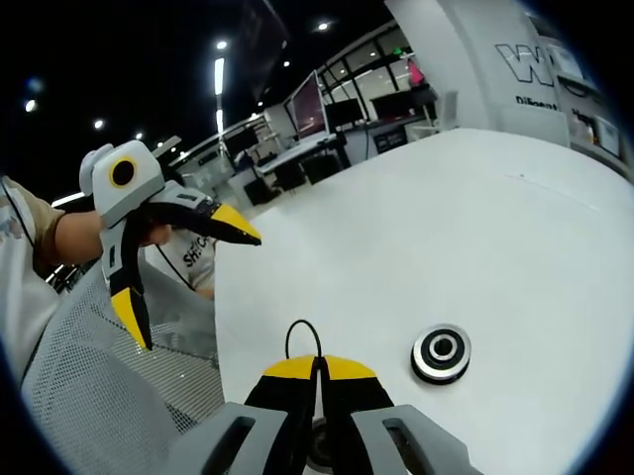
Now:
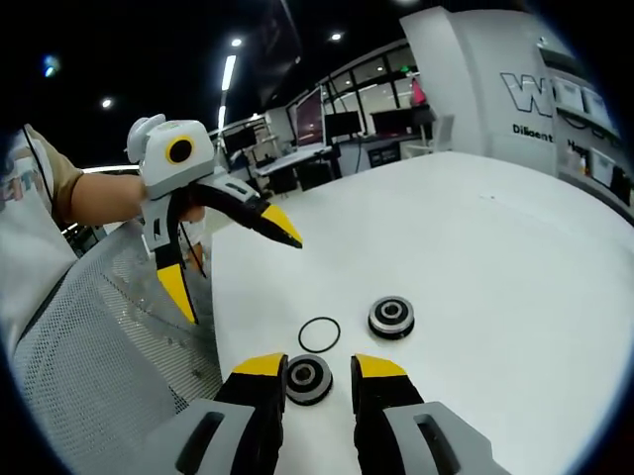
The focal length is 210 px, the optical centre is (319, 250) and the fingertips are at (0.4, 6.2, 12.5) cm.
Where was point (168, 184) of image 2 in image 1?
[120, 209]
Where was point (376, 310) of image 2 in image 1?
[423, 345]
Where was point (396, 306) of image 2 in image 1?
[446, 341]
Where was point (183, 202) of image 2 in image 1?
[144, 224]
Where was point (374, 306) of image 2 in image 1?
[421, 339]
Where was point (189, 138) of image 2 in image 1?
[129, 158]
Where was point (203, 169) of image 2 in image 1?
[151, 187]
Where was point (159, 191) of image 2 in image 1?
[113, 218]
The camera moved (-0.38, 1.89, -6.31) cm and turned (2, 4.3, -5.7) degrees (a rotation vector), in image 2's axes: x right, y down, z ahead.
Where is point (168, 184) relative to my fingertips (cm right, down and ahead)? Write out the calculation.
In image 1: (120, 209)
Lens distortion: too large to triangulate
Depth by eye ≈ 15.3 cm
Right of the camera ≈ -14.2 cm
Down from the camera ≈ -6.3 cm
From the fingertips = (right, down, depth) - fingertips = (-14.2, -6.3, 15.3) - (0.4, 6.2, 12.5) = (-14.6, -12.5, 2.8) cm
Would closing now pinch that exact spot? no
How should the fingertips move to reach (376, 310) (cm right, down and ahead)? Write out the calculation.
In image 1: (423, 345)
Lens distortion: too large to triangulate
Depth by eye ≈ 18.6 cm
Right of the camera ≈ 5.4 cm
Down from the camera ≈ 5.6 cm
From the fingertips = (right, down, depth) - fingertips = (5.4, 5.6, 18.6) - (0.4, 6.2, 12.5) = (5.0, -0.6, 6.1) cm
Would closing now pinch that exact spot? no
